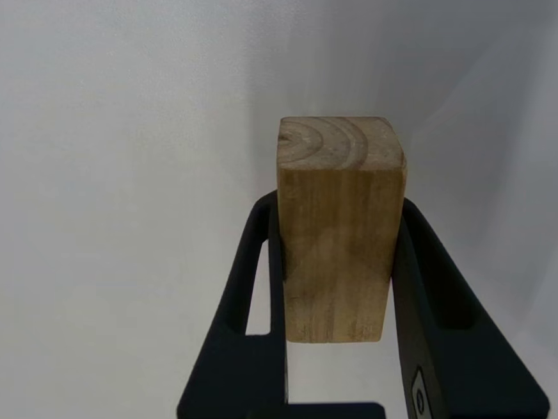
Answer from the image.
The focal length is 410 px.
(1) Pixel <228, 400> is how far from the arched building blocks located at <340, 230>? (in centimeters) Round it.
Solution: 5 centimeters
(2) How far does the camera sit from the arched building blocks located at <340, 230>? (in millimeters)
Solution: 101 millimeters
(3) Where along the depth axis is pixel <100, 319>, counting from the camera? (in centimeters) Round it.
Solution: 20 centimeters
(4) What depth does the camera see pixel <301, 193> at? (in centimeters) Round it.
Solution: 10 centimeters
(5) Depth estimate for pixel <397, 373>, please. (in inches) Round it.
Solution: 8 inches
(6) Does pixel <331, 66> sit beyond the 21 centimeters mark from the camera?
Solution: No
